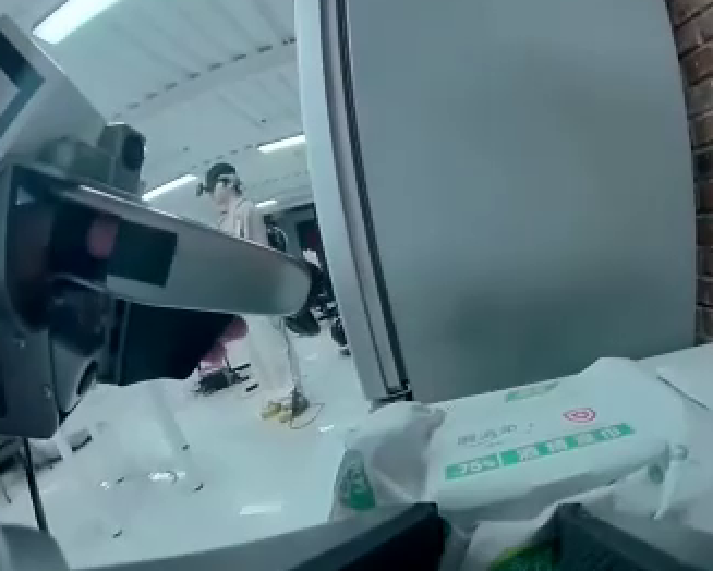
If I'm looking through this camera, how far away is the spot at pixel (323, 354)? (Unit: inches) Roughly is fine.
About 133 in.
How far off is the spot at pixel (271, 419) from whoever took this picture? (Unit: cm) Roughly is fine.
About 222 cm.
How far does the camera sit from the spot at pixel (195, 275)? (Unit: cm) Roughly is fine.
About 13 cm.
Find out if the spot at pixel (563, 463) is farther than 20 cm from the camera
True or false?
False.
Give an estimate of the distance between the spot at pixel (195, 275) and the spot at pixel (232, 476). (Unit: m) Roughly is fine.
About 1.88 m.
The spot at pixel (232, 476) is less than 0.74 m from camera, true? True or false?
False.
